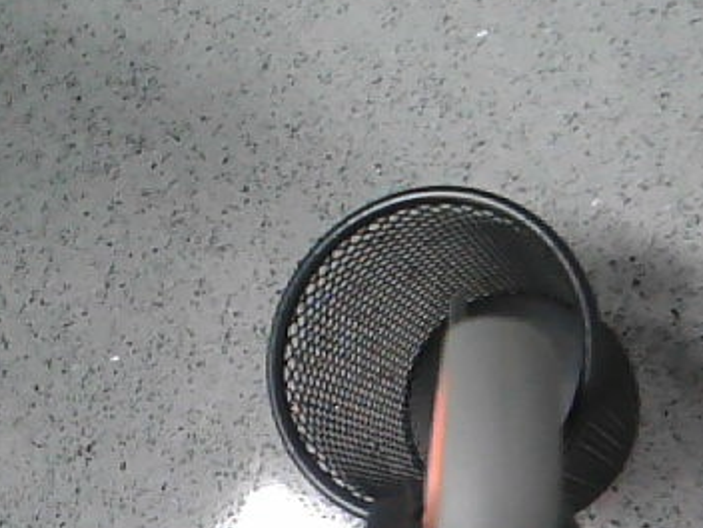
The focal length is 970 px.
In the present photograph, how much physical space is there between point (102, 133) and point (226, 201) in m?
0.072

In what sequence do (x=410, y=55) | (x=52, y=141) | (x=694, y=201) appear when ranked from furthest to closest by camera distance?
(x=52, y=141)
(x=410, y=55)
(x=694, y=201)

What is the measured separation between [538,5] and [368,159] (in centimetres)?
8.8

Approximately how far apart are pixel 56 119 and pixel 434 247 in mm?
230

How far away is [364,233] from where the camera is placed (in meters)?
0.270

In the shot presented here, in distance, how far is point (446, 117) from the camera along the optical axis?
0.375 metres

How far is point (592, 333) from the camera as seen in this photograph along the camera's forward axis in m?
0.232

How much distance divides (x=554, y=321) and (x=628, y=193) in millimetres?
60

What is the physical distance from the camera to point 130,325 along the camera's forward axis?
40.3 cm

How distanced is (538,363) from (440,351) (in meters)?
0.246

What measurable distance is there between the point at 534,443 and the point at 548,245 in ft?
0.546

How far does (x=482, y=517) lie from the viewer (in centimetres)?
7.8

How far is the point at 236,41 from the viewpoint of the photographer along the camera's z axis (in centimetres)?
42.4

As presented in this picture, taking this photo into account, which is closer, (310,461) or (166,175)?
(310,461)

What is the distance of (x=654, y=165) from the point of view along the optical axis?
0.338m

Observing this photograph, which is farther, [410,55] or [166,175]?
[166,175]

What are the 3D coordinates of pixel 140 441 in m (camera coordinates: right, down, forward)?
(-0.080, 0.068, 0.385)

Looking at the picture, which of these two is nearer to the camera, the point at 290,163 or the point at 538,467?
the point at 538,467

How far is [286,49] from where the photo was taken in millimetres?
413

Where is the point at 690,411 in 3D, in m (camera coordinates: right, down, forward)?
(0.111, 0.048, 0.309)

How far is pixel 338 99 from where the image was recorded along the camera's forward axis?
39.6 centimetres

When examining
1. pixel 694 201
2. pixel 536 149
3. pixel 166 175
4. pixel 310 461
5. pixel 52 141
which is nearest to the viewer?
pixel 310 461

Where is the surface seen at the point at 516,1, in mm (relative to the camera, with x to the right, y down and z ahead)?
(64, -101, 379)
